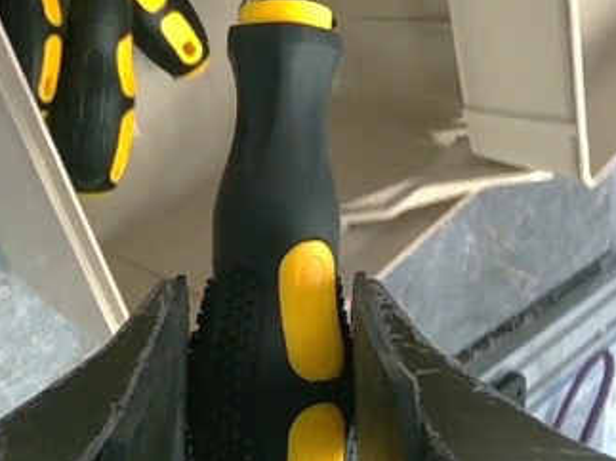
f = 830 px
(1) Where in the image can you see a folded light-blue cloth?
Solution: Not found.
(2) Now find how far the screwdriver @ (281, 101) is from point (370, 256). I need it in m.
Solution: 0.161 m.
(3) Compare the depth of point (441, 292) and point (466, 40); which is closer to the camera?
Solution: Point (466, 40).
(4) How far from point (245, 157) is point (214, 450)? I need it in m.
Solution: 0.047 m.
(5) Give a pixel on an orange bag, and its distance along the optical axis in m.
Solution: Orange bag not found.
